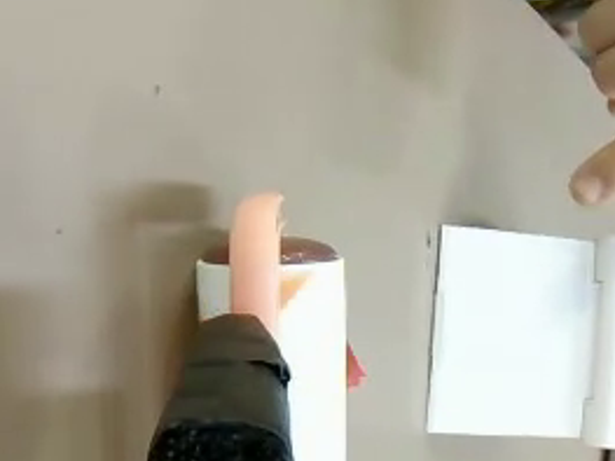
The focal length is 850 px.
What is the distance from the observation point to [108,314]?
231 millimetres

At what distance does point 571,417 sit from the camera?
41.7 centimetres

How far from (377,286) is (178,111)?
140mm

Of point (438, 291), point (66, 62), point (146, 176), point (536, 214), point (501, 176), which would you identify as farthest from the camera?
point (536, 214)

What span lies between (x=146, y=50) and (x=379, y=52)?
148 mm

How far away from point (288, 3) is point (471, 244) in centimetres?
16.7

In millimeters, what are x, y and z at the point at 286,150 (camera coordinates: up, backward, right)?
(28, -302, -7)

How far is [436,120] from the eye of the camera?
41.3 cm

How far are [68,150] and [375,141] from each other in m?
0.169

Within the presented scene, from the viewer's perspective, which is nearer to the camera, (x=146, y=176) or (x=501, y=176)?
(x=146, y=176)

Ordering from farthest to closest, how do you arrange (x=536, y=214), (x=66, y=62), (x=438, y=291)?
(x=536, y=214)
(x=438, y=291)
(x=66, y=62)

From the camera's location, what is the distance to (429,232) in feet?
1.332

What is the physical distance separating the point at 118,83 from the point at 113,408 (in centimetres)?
9.2

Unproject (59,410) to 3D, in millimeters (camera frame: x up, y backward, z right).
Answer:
(-48, -215, -65)

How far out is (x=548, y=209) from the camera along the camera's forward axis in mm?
574

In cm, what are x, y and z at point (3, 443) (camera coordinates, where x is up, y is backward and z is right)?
(-5.4, -19.9, -7.6)

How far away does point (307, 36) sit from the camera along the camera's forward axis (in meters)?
0.315

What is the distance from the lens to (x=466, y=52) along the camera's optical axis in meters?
0.450

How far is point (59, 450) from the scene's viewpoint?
215 mm

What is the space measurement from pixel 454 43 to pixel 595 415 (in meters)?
0.202

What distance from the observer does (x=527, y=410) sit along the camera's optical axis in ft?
1.357

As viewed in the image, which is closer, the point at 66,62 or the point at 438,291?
the point at 66,62

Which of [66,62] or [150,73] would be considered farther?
[150,73]
